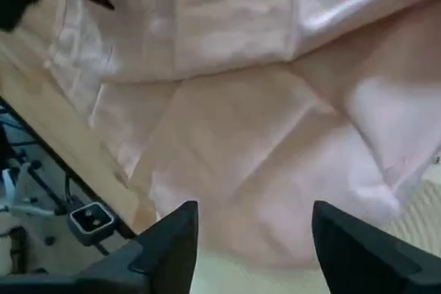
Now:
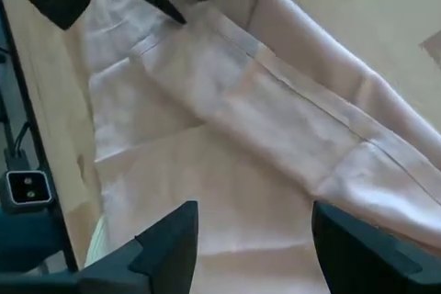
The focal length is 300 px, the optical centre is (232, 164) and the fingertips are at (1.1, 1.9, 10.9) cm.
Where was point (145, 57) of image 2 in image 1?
[109, 71]
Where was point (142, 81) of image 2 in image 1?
[121, 91]
